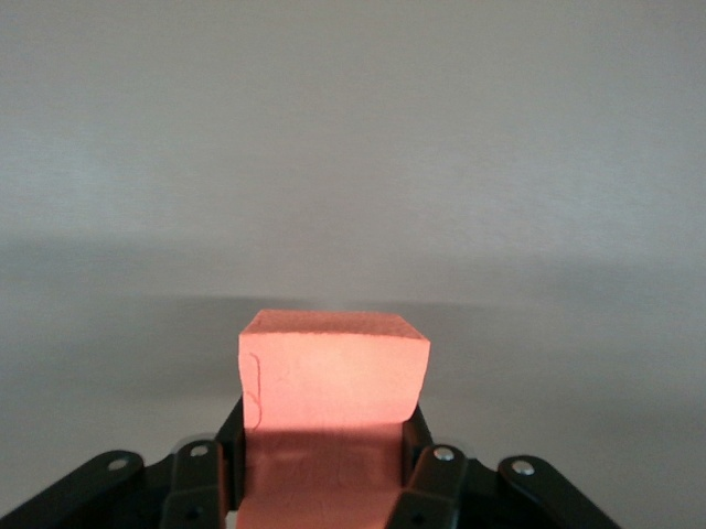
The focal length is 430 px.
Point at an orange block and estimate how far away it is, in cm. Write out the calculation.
Location: (332, 379)
Opposite edges: (244, 419), (403, 421)
Span in the image = √((403 − 244)² + (421 − 419)²) = 159 px
True span ≈ 5.0 cm
Depth = focal length × true span / span in the image = 430 × 5.0 / 159 = 13.5 cm
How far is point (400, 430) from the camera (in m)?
0.14
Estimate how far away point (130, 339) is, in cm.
27.8
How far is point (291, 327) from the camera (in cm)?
14.1
